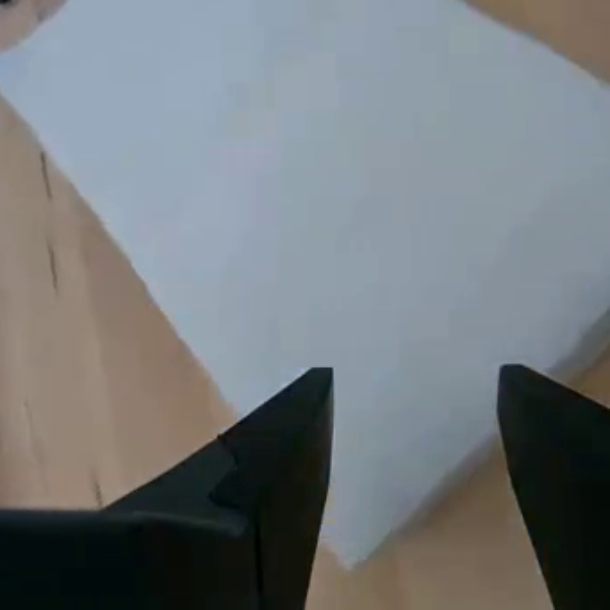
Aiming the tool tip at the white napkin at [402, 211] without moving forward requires 0.001 m to the left and 0.023 m up.
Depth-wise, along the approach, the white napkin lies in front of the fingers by 0.060 m.
